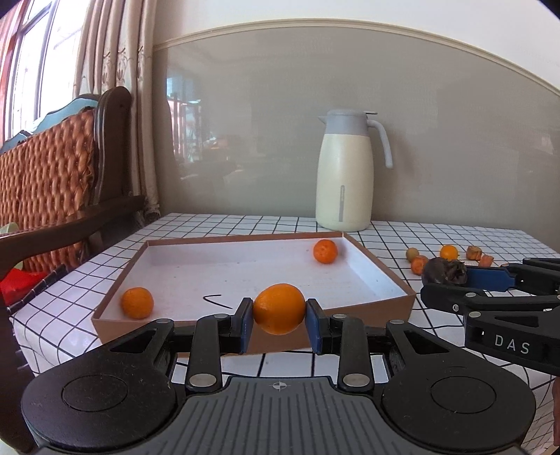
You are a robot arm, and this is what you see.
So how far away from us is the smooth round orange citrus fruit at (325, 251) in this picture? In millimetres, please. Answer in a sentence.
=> From the viewpoint of this photo, the smooth round orange citrus fruit at (325, 251) is 404 millimetres away.
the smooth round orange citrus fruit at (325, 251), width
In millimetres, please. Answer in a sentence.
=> From the image, the width of the smooth round orange citrus fruit at (325, 251) is estimated at 39 millimetres.
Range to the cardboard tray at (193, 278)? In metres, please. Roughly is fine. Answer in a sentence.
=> The distance between the lens and the cardboard tray at (193, 278) is 0.36 metres.
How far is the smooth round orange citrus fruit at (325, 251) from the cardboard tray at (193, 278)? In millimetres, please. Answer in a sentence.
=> The smooth round orange citrus fruit at (325, 251) and the cardboard tray at (193, 278) sit about 204 millimetres from each other.
